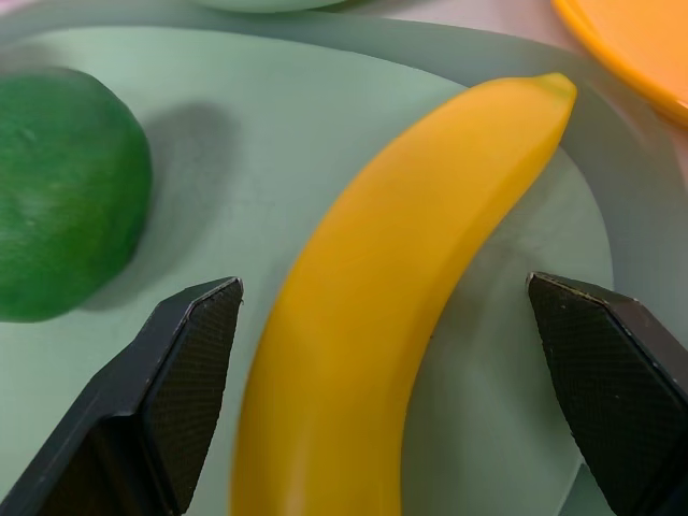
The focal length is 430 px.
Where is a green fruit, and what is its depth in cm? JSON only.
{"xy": [75, 155], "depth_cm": 10.1}
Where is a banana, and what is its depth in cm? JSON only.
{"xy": [371, 282], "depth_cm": 8.8}
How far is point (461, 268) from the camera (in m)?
0.093
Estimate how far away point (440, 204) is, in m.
0.094
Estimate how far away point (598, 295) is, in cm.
7.7
